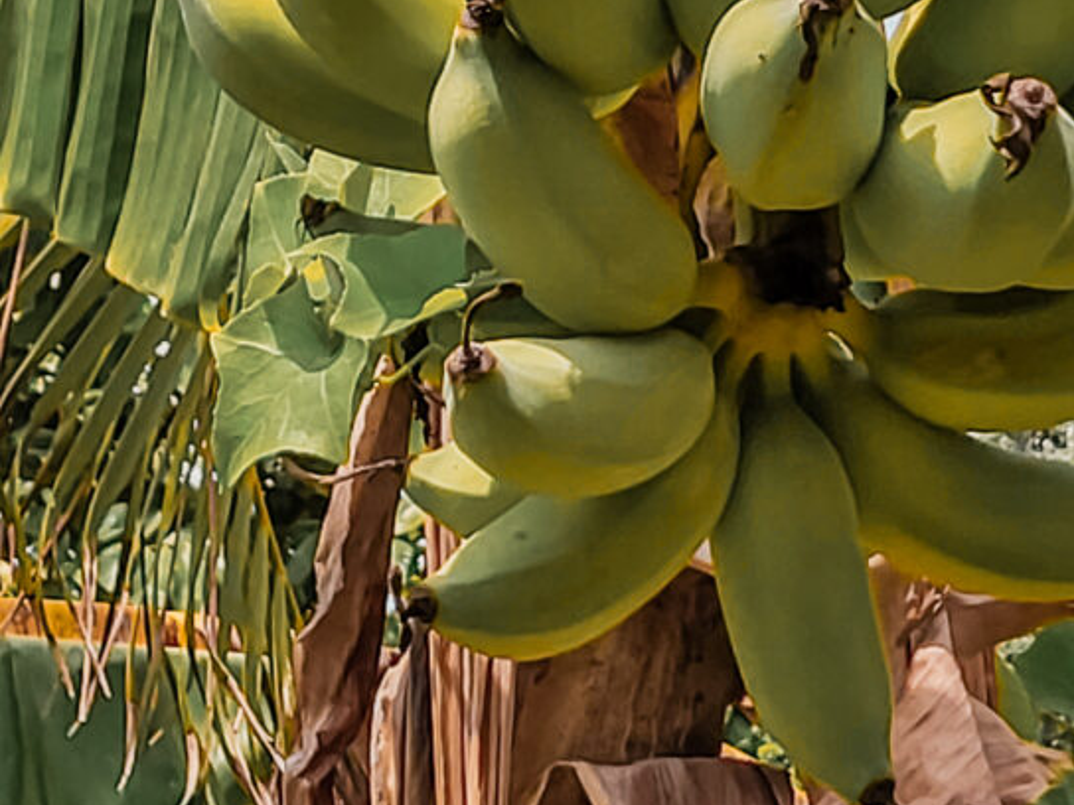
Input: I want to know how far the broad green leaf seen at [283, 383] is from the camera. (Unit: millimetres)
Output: 903 millimetres.
